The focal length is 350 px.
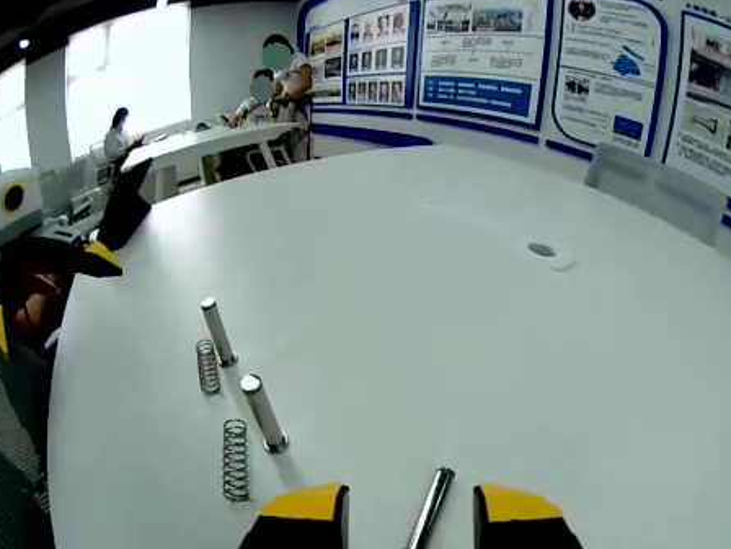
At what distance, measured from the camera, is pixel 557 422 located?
0.19 metres

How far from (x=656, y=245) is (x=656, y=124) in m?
1.48

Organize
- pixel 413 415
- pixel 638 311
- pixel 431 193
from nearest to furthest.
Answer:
pixel 413 415
pixel 638 311
pixel 431 193

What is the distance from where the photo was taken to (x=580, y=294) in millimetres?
330

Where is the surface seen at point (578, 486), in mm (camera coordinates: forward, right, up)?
(149, 127, -125)

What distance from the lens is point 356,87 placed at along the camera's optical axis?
3.22 metres

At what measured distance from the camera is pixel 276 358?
26.0cm

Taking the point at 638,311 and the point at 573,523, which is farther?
the point at 638,311

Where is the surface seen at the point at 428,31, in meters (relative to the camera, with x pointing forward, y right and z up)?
(2.264, 0.416, 2.000)

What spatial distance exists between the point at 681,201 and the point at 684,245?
205 mm

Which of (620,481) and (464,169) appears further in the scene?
(464,169)

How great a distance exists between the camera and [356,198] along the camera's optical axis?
23.24 inches

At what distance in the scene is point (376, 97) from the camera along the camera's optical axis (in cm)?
303.8

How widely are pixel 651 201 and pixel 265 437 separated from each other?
1006 millimetres

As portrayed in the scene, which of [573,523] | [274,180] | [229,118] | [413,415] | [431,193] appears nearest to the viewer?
[573,523]

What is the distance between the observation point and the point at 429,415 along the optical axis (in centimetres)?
20.8

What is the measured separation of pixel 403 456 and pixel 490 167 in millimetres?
852

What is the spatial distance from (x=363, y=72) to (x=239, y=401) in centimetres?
354.4

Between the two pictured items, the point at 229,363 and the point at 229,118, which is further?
the point at 229,118

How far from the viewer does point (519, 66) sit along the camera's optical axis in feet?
5.93

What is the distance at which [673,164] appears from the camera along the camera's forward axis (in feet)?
4.07

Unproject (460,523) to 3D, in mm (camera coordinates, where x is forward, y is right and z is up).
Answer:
(142, 47, -131)

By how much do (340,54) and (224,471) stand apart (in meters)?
3.98
